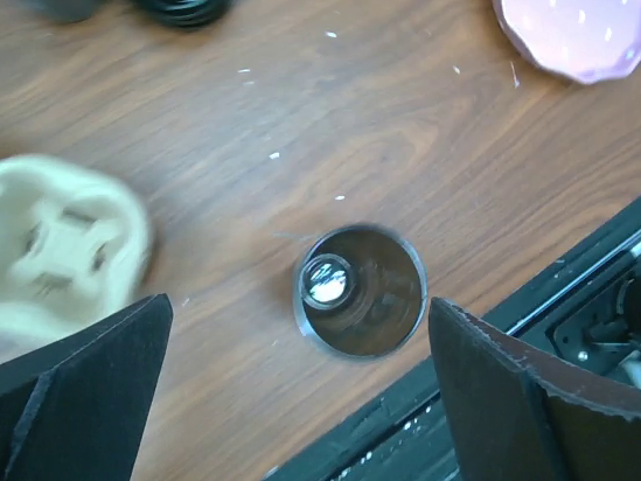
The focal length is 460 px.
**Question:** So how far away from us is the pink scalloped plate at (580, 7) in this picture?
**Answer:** 43.7 centimetres.

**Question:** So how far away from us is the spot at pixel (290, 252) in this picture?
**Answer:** 37.8 centimetres.

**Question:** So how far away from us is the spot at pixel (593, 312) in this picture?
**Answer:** 44.0 centimetres.

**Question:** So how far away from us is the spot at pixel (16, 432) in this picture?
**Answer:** 7.4 centimetres.

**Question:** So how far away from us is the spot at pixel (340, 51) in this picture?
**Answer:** 39.0 centimetres.

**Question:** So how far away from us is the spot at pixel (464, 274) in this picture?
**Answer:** 41.6 centimetres.

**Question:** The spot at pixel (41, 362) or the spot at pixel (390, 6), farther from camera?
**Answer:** The spot at pixel (390, 6).

